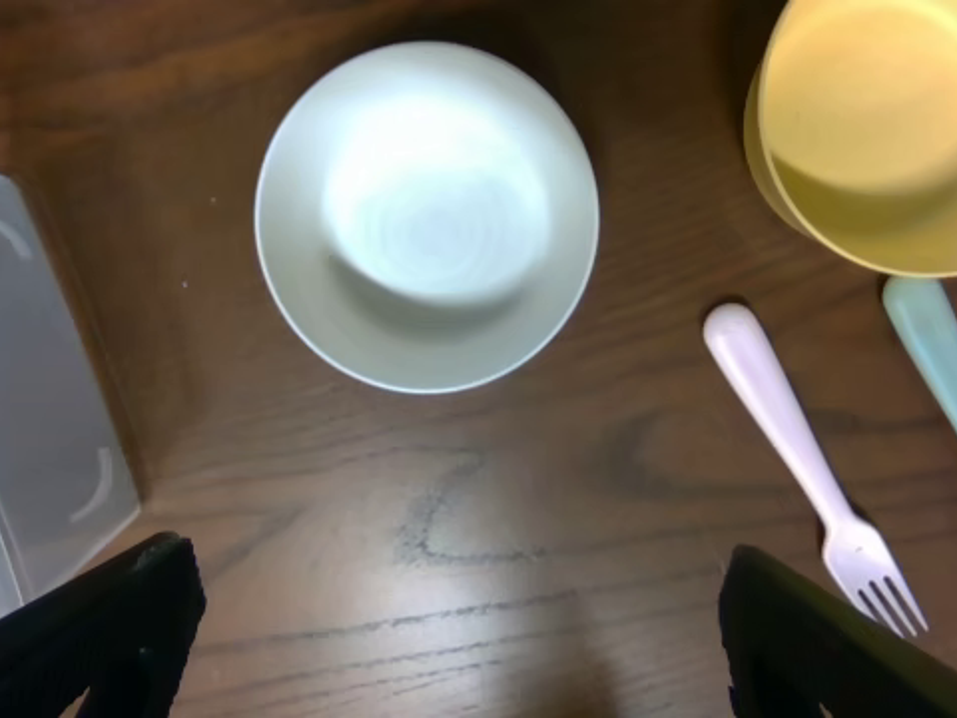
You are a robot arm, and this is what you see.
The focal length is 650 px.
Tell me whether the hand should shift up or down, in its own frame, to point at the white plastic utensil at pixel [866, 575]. down
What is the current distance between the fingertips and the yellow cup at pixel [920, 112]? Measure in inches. 10.7in
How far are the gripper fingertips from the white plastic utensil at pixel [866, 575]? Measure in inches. 10.3in
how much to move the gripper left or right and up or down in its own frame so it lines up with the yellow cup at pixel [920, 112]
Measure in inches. right: 7.1in, up: 2.1in
